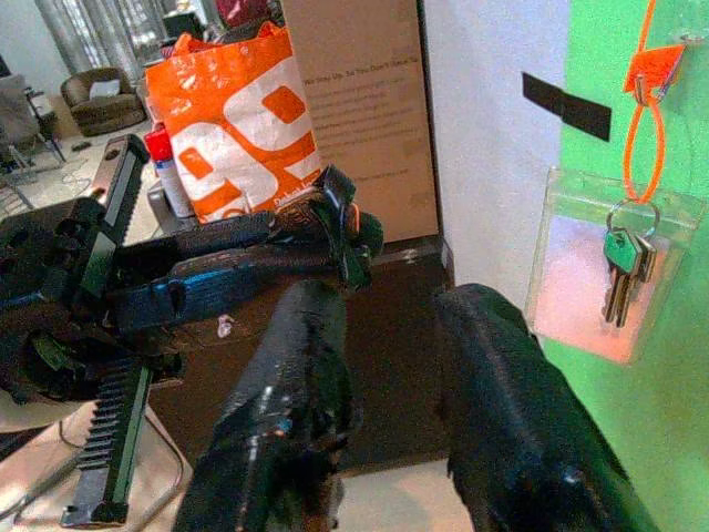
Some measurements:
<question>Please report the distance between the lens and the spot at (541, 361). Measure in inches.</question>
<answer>The spot at (541, 361) sits about 2.7 inches away.</answer>
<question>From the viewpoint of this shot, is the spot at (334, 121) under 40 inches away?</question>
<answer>Yep</answer>
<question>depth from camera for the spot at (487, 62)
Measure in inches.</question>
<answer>Close to 14.6 inches.</answer>
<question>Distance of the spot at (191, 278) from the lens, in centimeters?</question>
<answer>Somewhere near 11.6 centimeters.</answer>
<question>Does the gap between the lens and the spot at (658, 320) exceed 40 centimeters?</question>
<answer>Nope</answer>
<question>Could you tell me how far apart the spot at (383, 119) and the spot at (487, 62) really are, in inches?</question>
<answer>Roughly 9.3 inches in a straight line.</answer>
